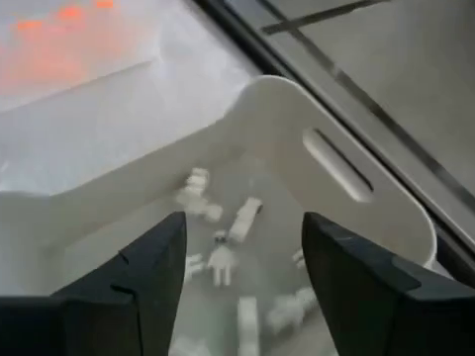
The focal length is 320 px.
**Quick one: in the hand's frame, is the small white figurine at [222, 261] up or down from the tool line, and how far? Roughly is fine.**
Around 7 centimetres down, I think.

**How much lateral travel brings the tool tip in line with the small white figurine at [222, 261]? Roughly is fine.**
That's 1 centimetre to the left.

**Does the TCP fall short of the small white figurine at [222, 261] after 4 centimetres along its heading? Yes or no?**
Yes.

